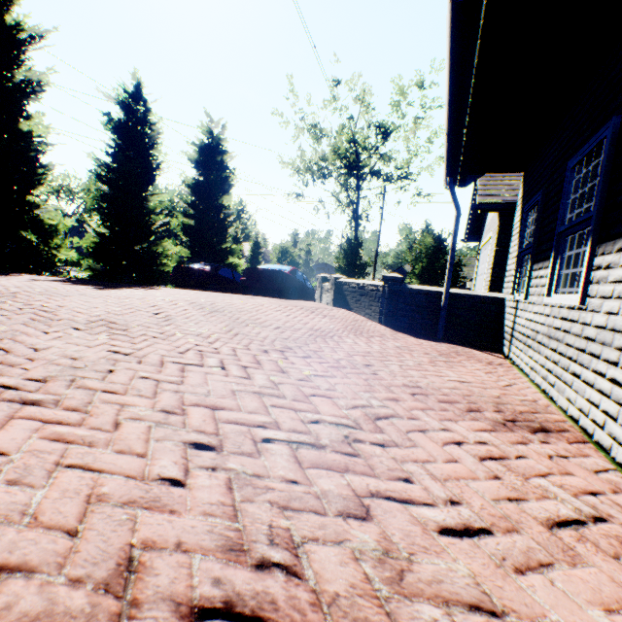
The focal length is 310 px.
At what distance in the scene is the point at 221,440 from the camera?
6.05 feet

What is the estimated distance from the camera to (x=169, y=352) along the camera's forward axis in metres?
3.38

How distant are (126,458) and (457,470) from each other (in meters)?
1.83

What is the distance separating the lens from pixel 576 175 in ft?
11.4

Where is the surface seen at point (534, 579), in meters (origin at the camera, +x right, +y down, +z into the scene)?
(0.85, 1.02, 1.18)

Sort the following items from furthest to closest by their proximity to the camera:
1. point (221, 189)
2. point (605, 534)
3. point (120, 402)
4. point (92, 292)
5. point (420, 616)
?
1. point (221, 189)
2. point (92, 292)
3. point (120, 402)
4. point (605, 534)
5. point (420, 616)

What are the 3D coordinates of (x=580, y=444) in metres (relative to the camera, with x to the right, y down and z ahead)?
(2.07, 1.02, 2.38)

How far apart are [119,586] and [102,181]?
1830cm

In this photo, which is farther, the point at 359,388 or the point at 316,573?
the point at 359,388

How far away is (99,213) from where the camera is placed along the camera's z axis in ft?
48.5

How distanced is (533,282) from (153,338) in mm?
5150

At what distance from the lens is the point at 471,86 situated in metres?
3.62

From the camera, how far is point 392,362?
4.11 meters

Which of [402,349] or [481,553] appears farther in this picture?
[402,349]

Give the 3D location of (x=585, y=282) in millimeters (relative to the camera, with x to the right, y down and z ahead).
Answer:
(2405, -251, 2725)

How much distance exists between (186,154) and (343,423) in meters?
22.3

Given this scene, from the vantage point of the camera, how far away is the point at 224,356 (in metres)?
3.49

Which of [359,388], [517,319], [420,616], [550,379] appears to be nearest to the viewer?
[420,616]

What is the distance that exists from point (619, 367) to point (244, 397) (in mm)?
2658

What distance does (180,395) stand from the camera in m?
2.38

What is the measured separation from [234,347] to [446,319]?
4.67 meters

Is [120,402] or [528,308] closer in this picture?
[120,402]

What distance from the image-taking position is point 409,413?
2553mm
